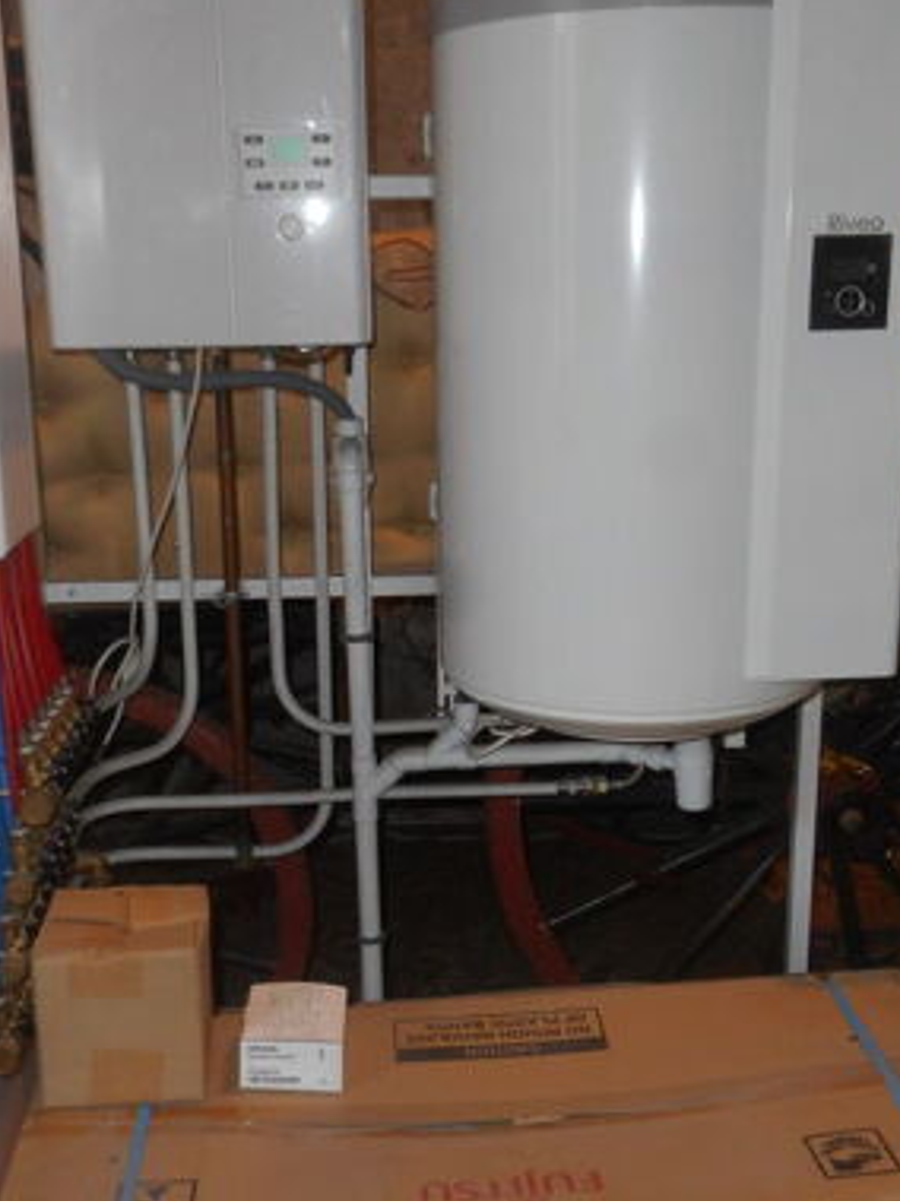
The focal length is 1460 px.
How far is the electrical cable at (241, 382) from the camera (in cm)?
222.2
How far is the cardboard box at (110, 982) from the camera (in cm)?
146.4
